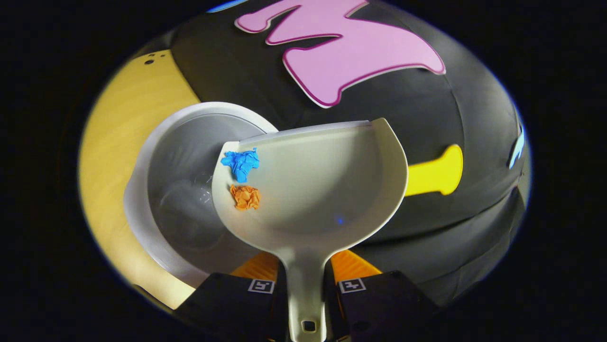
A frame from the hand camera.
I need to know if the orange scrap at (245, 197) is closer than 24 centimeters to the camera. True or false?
True.
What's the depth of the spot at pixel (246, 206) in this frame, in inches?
6.5
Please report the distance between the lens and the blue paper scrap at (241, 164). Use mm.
185
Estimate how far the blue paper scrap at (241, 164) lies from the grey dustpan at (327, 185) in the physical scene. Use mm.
113
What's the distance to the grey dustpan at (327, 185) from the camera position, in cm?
17.3
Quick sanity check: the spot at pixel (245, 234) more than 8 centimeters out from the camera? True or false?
True.
